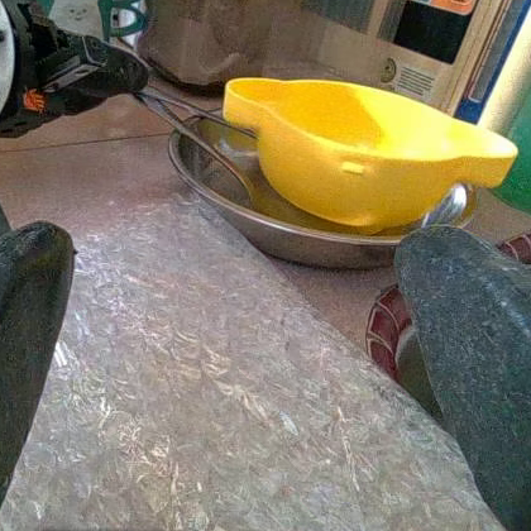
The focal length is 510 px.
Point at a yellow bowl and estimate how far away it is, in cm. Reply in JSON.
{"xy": [359, 156], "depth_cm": 22.3}
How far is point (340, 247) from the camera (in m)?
0.23
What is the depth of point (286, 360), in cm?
16.8
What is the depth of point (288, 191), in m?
0.25
